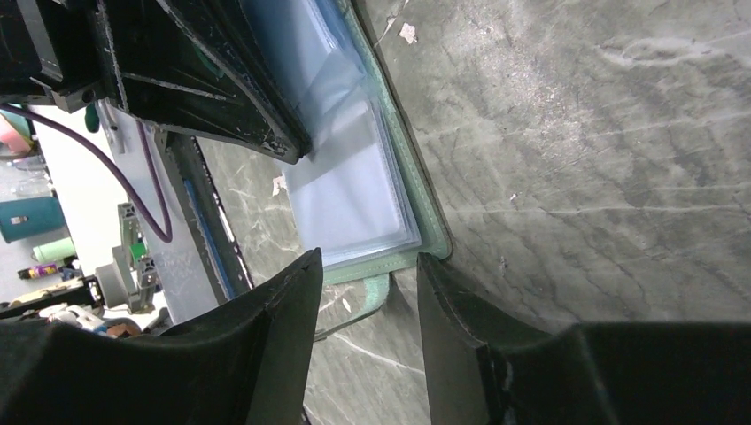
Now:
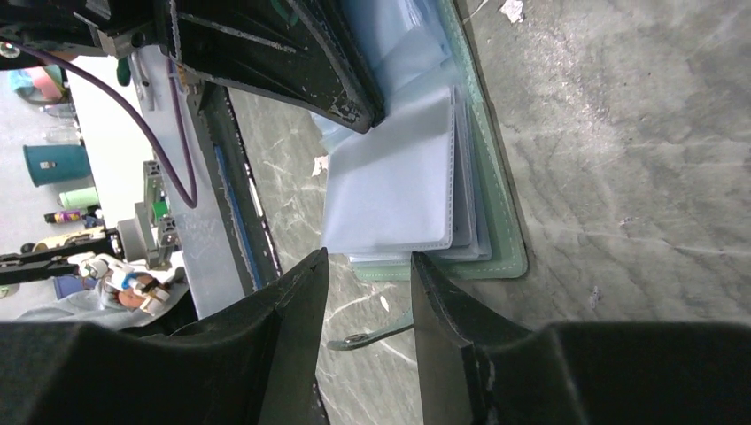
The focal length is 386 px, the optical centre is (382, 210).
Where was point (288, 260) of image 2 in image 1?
[261, 280]
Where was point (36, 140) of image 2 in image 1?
[6, 195]
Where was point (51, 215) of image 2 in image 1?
[26, 271]
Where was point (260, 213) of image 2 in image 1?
[232, 239]
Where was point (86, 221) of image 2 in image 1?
[63, 274]
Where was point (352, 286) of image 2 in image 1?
hidden
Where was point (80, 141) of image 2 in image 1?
[52, 192]
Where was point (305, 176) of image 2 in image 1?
[266, 197]
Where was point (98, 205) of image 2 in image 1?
[75, 256]
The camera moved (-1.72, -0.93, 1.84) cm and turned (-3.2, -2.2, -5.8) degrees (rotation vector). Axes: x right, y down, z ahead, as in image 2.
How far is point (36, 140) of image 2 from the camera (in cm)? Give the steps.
Match in image 1: (6, 195)
Lens distortion: small
Corrected for the turn = (6, 195) rotated by (3.2, 2.2, 5.8) degrees = (36, 138)
Disparity in y = 138 - 140 = -2 px, too small to triangulate
Depth: about 231.9 cm
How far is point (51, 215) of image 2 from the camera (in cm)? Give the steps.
Match in image 1: (26, 271)
Lens distortion: small
Corrected for the turn = (26, 271) rotated by (3.2, 2.2, 5.8) degrees = (51, 213)
Disparity in y = 213 - 215 = -2 px, too small to triangulate
Depth: about 229.5 cm
